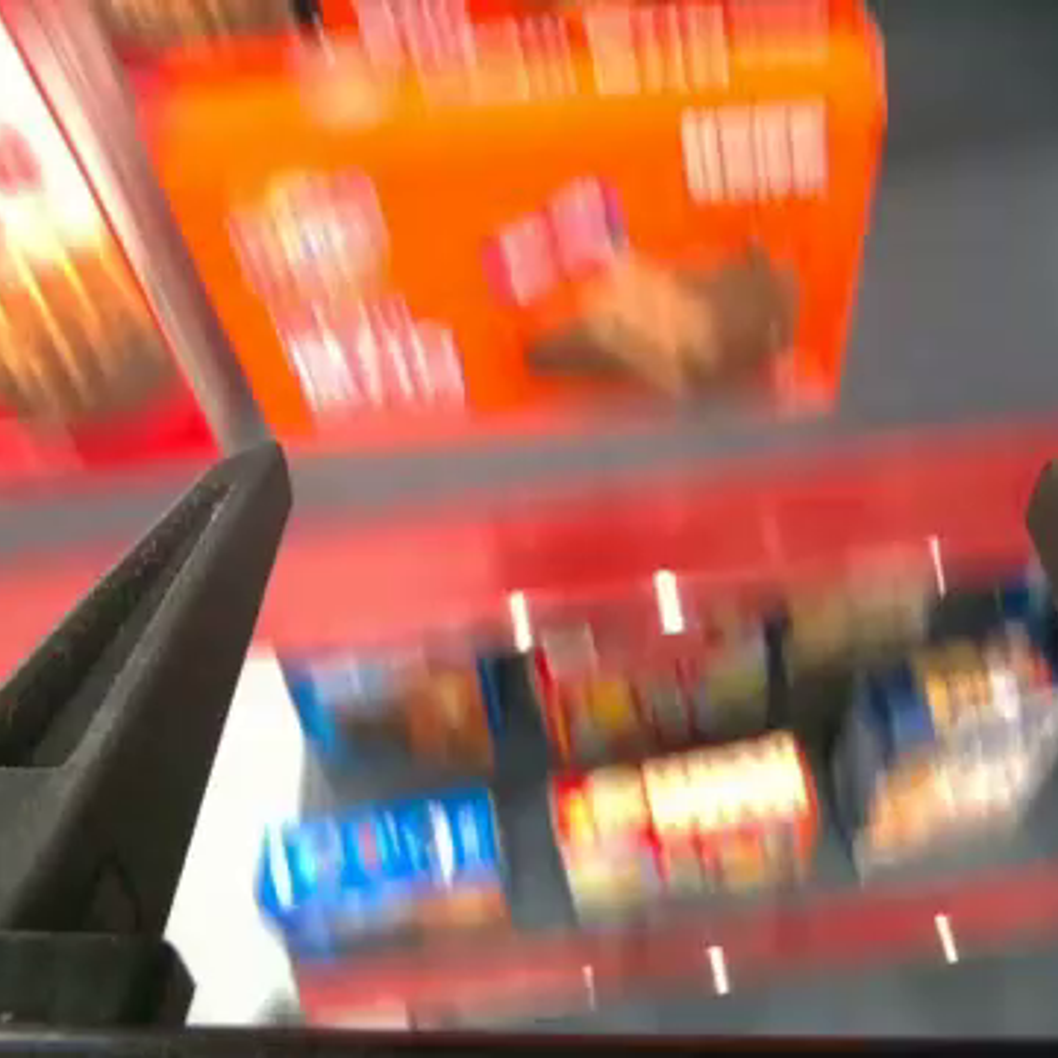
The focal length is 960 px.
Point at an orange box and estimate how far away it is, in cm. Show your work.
Pixel: (527, 210)
Opposite edges: (193, 248), (870, 191)
Apparent span = √((870 - 193)² + (248 - 191)²) = 679 px
Real span ≈ 15.6 cm
Depth = focal length · real span / apparent span = 960 · 15.6 / 679 = 22.1 cm
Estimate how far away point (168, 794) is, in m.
0.095
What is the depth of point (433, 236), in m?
0.220
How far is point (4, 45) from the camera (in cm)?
19.1
